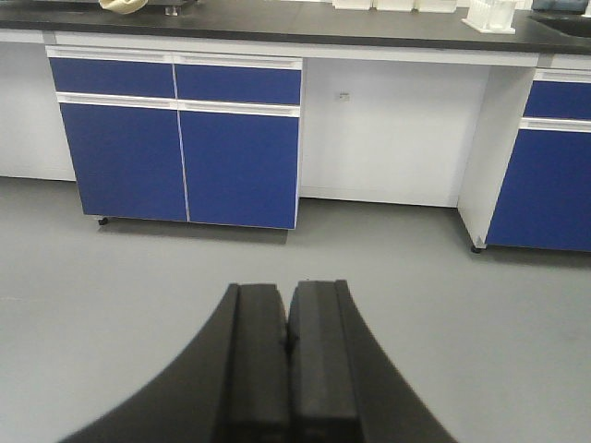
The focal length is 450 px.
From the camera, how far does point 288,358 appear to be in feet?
0.312

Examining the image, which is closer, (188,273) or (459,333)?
(459,333)

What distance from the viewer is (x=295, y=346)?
9.3cm

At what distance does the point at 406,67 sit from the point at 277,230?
2.506 ft

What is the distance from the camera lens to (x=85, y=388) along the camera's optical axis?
1.115 m

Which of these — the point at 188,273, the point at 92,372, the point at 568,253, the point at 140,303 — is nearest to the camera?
the point at 92,372

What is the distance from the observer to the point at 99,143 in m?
1.515

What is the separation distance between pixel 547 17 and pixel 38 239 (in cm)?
200.5

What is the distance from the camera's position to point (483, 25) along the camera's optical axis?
1365mm

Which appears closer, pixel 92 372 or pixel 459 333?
pixel 92 372

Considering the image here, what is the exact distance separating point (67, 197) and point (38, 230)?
0.857 ft

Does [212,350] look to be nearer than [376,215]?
Yes

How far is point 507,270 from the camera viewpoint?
1.580 metres

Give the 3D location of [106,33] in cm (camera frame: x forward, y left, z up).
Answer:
(132.6, 51.4, 48.9)

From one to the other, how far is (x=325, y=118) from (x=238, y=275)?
699mm

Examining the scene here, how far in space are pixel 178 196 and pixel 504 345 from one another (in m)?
1.109

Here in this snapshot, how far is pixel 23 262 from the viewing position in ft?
5.037

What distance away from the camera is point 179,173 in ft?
5.071

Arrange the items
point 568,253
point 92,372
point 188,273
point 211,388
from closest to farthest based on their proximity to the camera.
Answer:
point 211,388, point 92,372, point 188,273, point 568,253

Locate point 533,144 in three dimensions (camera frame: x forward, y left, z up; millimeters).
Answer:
(1387, -748, 176)

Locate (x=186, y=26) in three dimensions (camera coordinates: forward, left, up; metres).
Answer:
(1.343, 0.289, 0.517)

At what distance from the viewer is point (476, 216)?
1.670 meters

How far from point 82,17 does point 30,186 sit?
93.1cm
